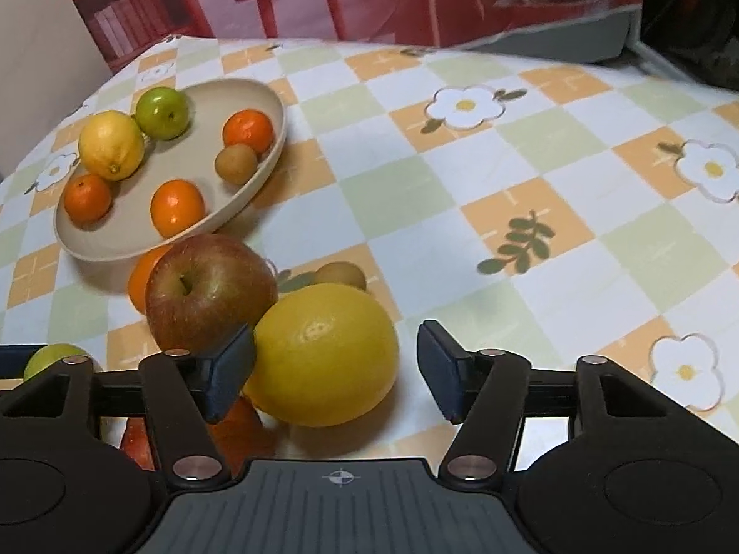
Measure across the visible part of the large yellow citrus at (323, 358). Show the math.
Physical span ≈ 5.5 cm
Edges: (312, 426), (337, 284)
Span in the image = √((337 - 312)² + (426 - 284)²) = 144 px
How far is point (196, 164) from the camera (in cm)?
34.5
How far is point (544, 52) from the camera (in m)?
0.990
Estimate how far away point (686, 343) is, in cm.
16.3
